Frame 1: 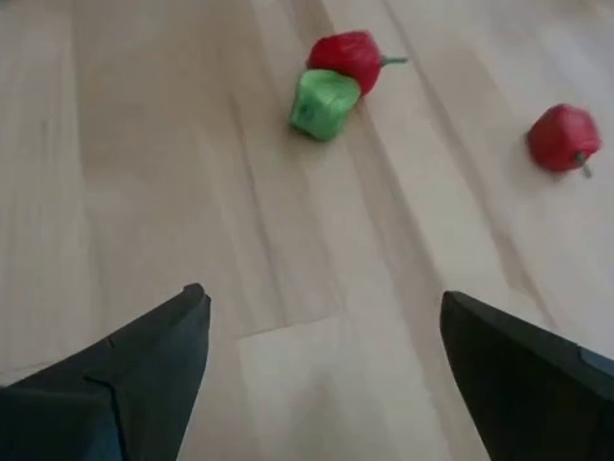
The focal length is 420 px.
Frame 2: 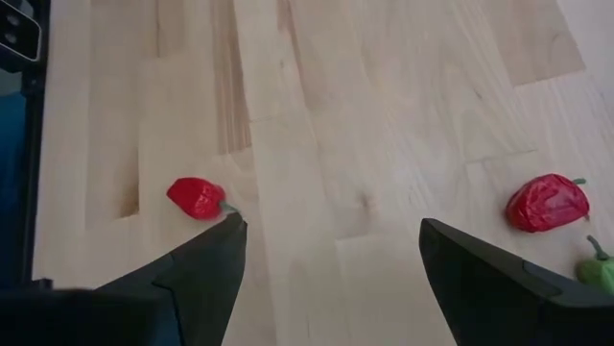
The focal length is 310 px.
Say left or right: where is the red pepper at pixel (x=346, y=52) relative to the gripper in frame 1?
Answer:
right
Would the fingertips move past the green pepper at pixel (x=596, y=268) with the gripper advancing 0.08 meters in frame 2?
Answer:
yes
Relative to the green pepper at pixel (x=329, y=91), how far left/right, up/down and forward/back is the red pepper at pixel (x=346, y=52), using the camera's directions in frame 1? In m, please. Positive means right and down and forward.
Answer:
[0.009, -0.024, 0.014]
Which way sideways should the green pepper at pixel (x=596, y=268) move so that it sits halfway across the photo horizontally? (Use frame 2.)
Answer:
left
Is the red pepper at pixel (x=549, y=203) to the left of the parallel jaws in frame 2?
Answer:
no
